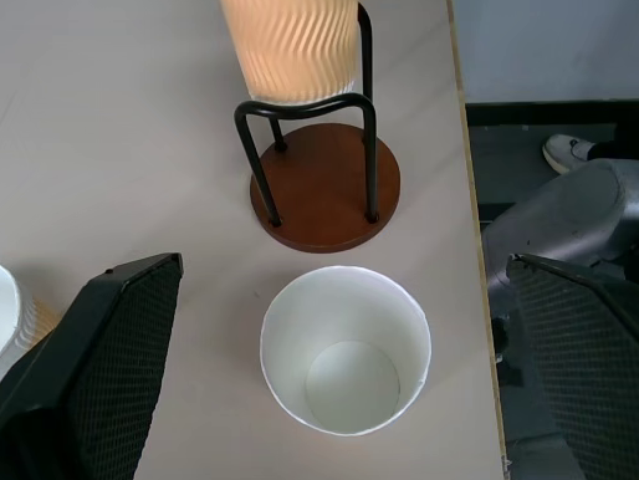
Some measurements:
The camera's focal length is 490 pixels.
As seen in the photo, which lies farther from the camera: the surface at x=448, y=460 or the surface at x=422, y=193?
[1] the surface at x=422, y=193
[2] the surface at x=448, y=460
[1]
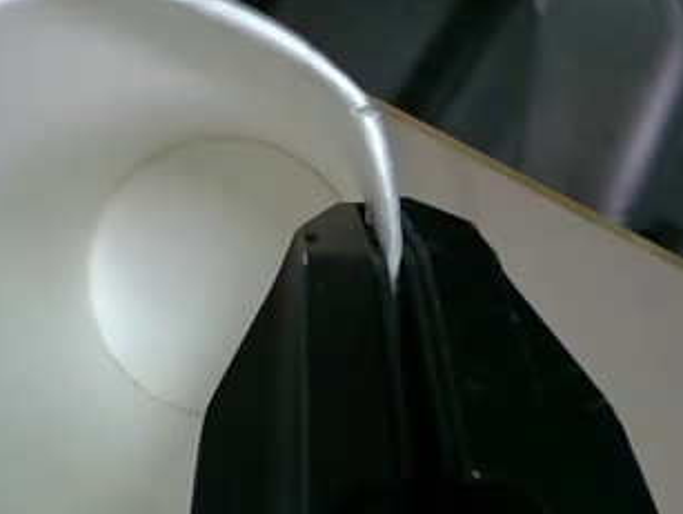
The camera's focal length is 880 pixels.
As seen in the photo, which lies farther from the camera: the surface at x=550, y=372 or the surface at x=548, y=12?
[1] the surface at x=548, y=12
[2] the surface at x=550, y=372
[1]
